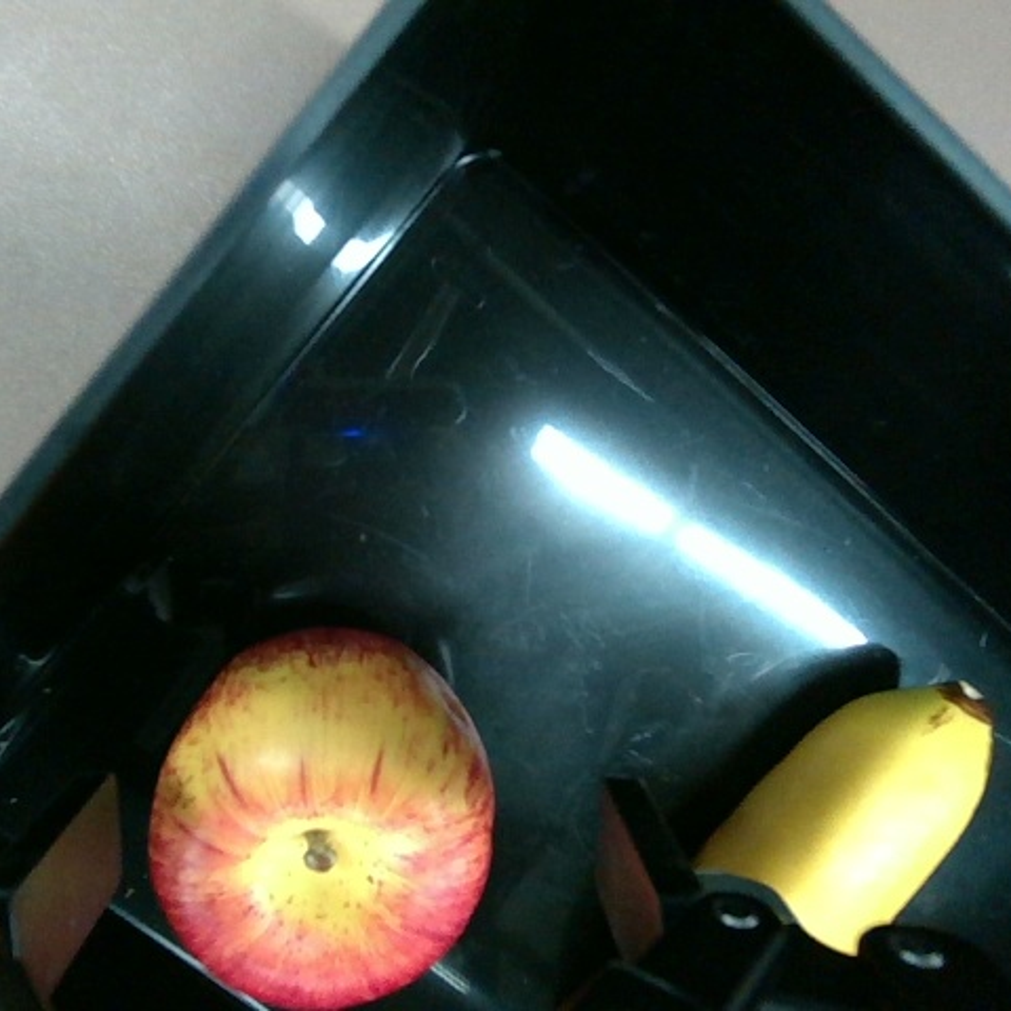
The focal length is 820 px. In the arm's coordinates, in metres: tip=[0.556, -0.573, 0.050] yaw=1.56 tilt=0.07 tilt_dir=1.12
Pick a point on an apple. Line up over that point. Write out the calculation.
Apple: at (325, 811)
Where the gripper would land: (357, 823)
Gap right in the image ≈ -0.006 m
Gap up in the image ≈ 0.009 m
Image right, in the arm's axes = (cos(yaw), sin(yaw)) = (cos(1.56), sin(1.56)) = (0.011, 1.000)
Image up, in the arm's axes = (-sin(yaw), cos(yaw)) = (-1.000, 0.011)
Move = gap right × image right + gap up × image up = -0.006 × (0.011, 1.000) + 0.009 × (-1.000, 0.011) = (-0.009, -0.006) m
Target = tip + move = (0.556, -0.573) + (-0.009, -0.006) = (0.547, -0.579) m
Distance to move = √((-0.009)² + (-0.006)²) = 0.011 m
Already lined up (within 0.02 m)? 0.011 < 0.02, so yes
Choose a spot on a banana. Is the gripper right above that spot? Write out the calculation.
Banana: at (845, 830)
Where the gripper would land: (357, 823)
Gap right in the image ≈ 0.114 m
Gap up in the image ≈ -0.018 m
Image right, in the arm's axes = (cos(yaw), sin(yaw)) = (cos(1.56), sin(1.56)) = (0.011, 1.000)
Image up, in the arm's axes = (-sin(yaw), cos(yaw)) = (-1.000, 0.011)
Move = gap right × image right + gap up × image up = 0.114 × (0.011, 1.000) + (-0.018) × (-1.000, 0.011) = (0.019, 0.114) m
Target = tip + move = (0.556, -0.573) + (0.019, 0.114) = (0.575, -0.459) m
Distance to move = √(0.019² + 0.114²) = 0.116 m
Lined up (within 0.02 m)? 0.116 ≥ 0.02, so no
